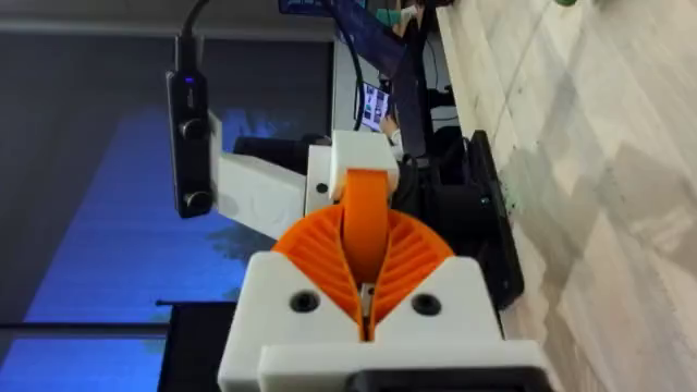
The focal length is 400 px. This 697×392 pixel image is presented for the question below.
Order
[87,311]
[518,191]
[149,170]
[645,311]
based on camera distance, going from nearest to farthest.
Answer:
[645,311] → [518,191] → [87,311] → [149,170]

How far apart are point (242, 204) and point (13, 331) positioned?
5.628 ft

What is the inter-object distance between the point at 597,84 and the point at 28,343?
74.92 inches

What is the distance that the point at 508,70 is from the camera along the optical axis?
1.263 feet

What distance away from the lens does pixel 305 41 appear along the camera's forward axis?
183.7cm

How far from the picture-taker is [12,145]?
1.643m

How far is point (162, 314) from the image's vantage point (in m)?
1.492

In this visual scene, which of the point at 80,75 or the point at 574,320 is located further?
the point at 80,75

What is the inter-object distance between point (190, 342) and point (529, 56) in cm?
132.3

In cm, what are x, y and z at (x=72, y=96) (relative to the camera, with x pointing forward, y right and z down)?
(171.3, -121.1, -40.6)

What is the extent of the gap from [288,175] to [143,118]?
1670 millimetres

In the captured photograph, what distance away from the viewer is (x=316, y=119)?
5.737 feet

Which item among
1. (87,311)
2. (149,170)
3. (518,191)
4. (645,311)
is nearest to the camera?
(645,311)

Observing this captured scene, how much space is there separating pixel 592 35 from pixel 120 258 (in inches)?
66.96

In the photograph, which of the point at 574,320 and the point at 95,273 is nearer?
the point at 574,320

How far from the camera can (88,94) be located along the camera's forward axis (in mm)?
1719

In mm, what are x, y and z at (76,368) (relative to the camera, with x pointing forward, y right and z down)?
(1433, -997, 645)

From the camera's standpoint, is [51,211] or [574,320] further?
[51,211]

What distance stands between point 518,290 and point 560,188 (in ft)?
0.339

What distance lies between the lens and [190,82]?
0.271m

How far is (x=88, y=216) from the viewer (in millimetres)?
1579

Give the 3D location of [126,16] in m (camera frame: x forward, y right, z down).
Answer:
(1.755, -1.000, -0.768)

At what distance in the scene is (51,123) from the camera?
5.501 ft
